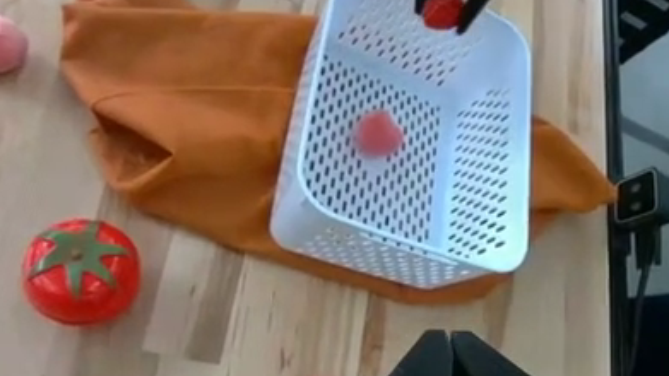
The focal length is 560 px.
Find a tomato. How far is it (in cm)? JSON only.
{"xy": [82, 267], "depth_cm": 26.8}
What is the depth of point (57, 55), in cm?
33.5
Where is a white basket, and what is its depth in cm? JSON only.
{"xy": [413, 217], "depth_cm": 41.2}
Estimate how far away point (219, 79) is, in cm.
36.6
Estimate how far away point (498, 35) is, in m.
0.40
